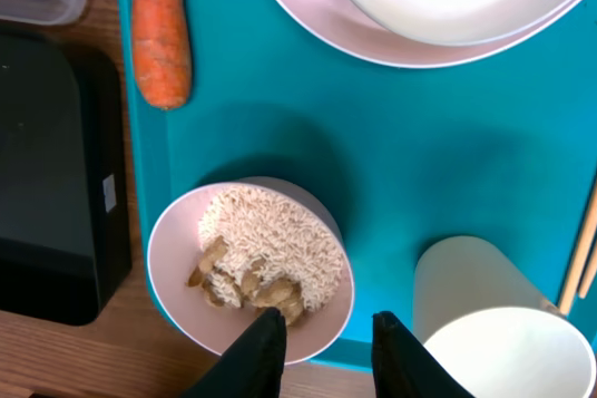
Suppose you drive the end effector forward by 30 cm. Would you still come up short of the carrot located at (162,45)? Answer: no
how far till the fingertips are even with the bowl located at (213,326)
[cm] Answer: 10.0 cm
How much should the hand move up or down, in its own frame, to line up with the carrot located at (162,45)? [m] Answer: up 0.062 m
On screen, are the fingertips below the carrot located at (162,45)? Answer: yes
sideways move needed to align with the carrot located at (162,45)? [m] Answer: left 0.084 m
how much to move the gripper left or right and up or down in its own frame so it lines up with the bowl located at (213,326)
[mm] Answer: left 74 mm, down 102 mm
